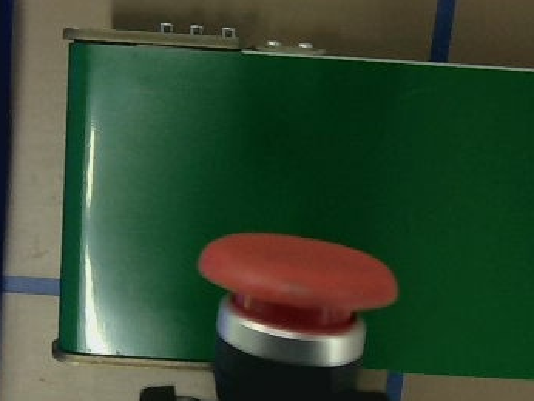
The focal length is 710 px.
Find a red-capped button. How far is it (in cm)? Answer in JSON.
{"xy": [298, 283], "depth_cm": 16.2}
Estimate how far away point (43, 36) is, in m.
0.38
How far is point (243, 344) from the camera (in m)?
0.16
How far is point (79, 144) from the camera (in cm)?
31.3
